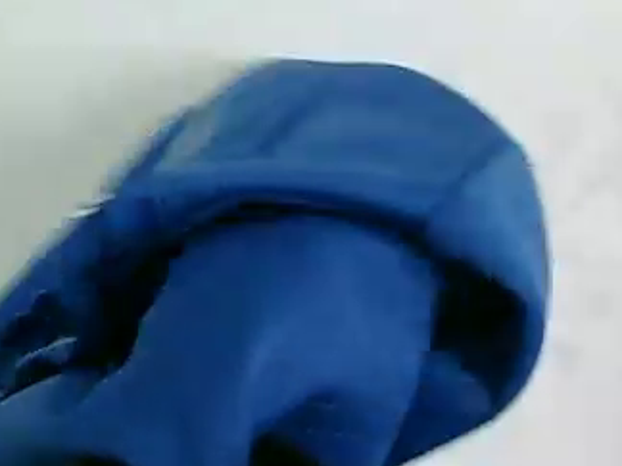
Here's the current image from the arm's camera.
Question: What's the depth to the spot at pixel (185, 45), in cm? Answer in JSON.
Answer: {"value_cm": 28.6}

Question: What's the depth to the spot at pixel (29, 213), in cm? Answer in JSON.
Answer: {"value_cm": 28.7}

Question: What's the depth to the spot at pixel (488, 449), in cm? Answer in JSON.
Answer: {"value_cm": 27.6}

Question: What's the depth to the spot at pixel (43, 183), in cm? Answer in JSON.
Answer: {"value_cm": 28.7}

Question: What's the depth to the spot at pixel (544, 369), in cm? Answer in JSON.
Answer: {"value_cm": 27.6}

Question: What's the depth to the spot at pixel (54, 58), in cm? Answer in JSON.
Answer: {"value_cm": 28.8}

